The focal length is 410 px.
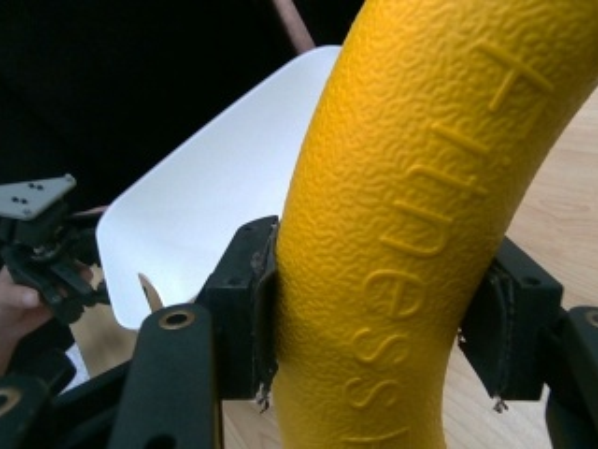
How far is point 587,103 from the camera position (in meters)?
0.363

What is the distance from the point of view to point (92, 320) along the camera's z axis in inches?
21.19

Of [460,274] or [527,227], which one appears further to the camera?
[527,227]

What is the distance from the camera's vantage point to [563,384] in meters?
0.063

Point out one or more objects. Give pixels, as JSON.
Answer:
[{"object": "ring", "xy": [412, 216]}]

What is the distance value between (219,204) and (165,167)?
0.059 meters

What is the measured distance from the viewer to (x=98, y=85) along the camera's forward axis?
47.49 inches

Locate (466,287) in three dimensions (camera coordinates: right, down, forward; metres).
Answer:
(0.029, 0.011, 0.068)

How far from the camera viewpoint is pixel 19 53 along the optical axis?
1.086 meters

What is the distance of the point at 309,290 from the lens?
71 millimetres

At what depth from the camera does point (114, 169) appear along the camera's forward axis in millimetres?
1310

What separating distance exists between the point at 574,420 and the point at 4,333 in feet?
1.601

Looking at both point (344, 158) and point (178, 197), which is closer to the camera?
point (344, 158)

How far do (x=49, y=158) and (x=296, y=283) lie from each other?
134.2 cm

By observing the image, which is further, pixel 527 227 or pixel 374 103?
pixel 527 227

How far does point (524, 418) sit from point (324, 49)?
0.339 meters

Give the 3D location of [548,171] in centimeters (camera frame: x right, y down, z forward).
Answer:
(21.7, -4.6, 33.5)

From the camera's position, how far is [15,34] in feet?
3.507
